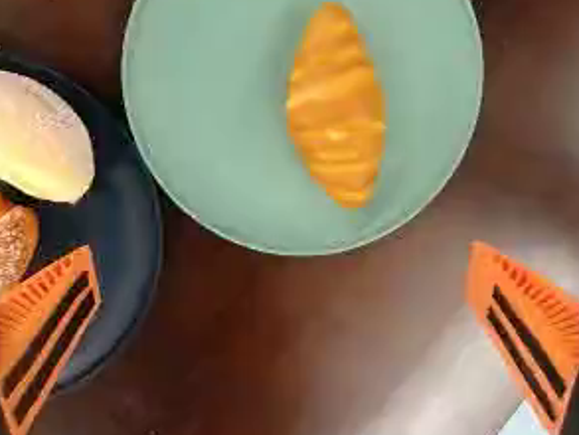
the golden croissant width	2.6 in
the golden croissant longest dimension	5.4 in
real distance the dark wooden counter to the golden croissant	10.1 in
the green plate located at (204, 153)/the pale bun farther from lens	the green plate
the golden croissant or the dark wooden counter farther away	the dark wooden counter
